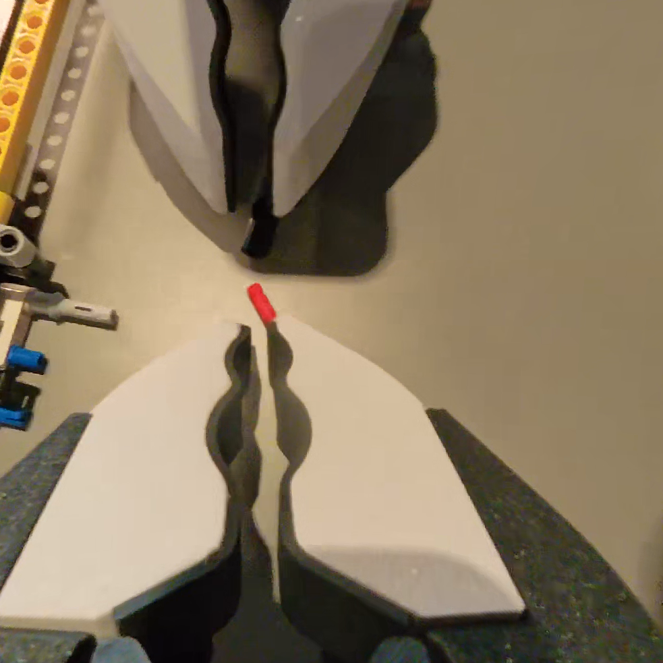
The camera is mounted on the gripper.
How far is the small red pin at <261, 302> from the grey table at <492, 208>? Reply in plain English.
Roughly 3.0 inches.
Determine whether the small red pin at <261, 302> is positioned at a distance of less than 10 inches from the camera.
Yes.
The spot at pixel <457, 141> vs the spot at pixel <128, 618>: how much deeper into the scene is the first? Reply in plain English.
The spot at pixel <457, 141> sits 4.6 inches further back.
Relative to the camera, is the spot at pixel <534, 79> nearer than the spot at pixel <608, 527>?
No.
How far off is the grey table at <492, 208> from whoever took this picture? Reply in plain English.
6.7 inches, roughly.
